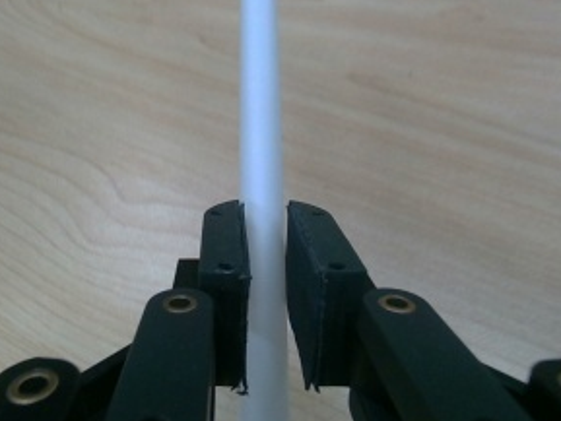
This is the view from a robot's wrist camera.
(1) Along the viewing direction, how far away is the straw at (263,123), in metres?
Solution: 0.100
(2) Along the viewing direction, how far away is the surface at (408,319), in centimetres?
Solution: 6.9
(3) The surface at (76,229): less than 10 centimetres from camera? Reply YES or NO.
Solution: NO.
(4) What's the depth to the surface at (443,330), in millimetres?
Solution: 66
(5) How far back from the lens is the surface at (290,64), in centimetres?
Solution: 22.4
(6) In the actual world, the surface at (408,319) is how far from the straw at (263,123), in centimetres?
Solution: 5.5
